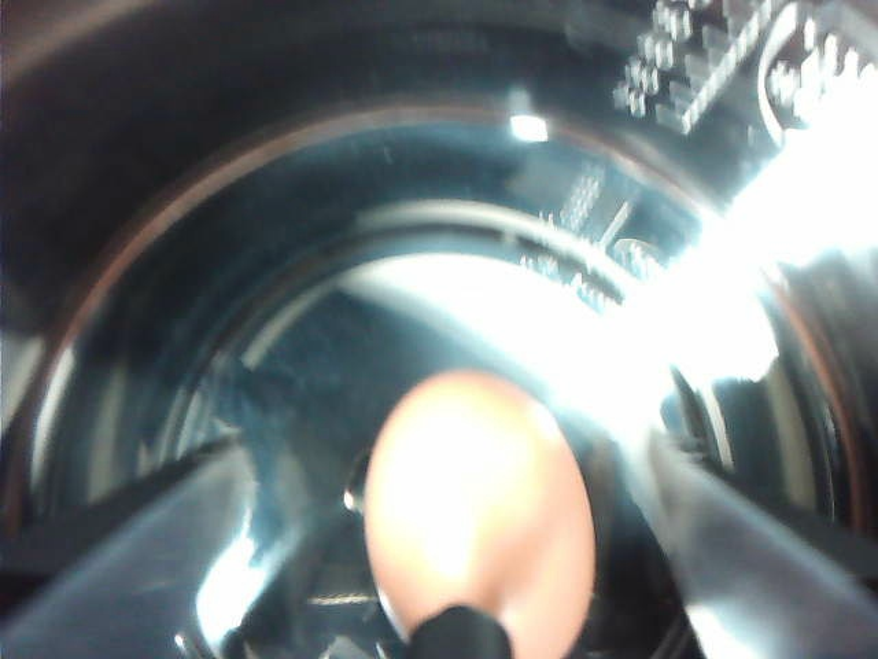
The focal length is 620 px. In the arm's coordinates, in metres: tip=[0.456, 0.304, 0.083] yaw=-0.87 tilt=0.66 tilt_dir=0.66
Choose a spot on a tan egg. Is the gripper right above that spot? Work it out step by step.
Tan egg: pixel (476, 511)
Where the gripper would land: (449, 446)
Gap right in the image ~ 0.002 m
Gap up in the image ~ -0.013 m
Image right, in the arm's axes = (cos(yaw), sin(yaw)) = (cos(-0.87), sin(-0.87)) = (0.645, -0.764)
Image up, in the arm's axes = (-sin(yaw), cos(yaw)) = (0.764, 0.645)
Move = gap right * image right + gap up * image up = 0.002 * (0.645, -0.764) + (-0.013) * (0.764, 0.645) = (-0.009, -0.010) m
Target = tip + move = (0.456, 0.304) + (-0.009, -0.010) = (0.447, 0.294) m
Length of the move = sqrt((-0.009)**2 + (-0.010)**2) = 0.013 m
Lined up (within 0.02 m)? 0.013 < 0.02, so yes
